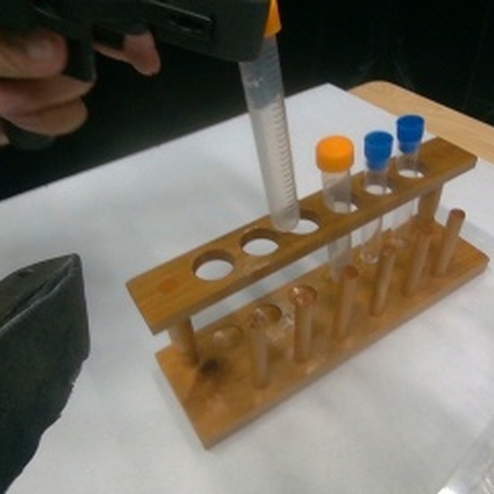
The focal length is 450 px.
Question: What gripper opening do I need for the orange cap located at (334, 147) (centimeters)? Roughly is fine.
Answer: 2 cm, roughly.

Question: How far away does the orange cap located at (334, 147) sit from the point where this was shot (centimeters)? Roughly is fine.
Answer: Depth: 24 cm.

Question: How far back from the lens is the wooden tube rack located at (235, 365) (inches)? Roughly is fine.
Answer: Estimated at 11 in.

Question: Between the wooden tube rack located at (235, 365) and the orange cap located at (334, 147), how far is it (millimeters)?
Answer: Approximately 142 mm.

